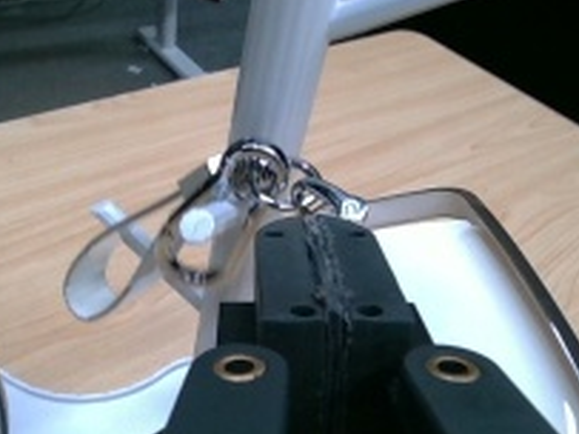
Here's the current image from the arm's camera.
<question>Which sits closer to the camera, the spot at (12, 401) or the spot at (332, 309), in this frame? Tell me briefly.</question>
<answer>It's the spot at (332, 309).</answer>
<question>Give me the depth of the spot at (329, 301). Tell me briefly.</question>
<answer>85 mm, roughly.</answer>
<question>Judging by depth only, is the spot at (81, 386) nearer to the viewer than the spot at (75, 21)? Answer yes or no.</question>
<answer>yes</answer>
<question>How much further from the lens than the spot at (272, 167) is the spot at (146, 158)? Tell me briefly.</question>
<answer>Looks like 266 mm.</answer>
<question>I'd like to know the distance between the spot at (81, 386) and the spot at (75, 21). Tell me briefly.</question>
<answer>Around 1913 mm, point to point.</answer>
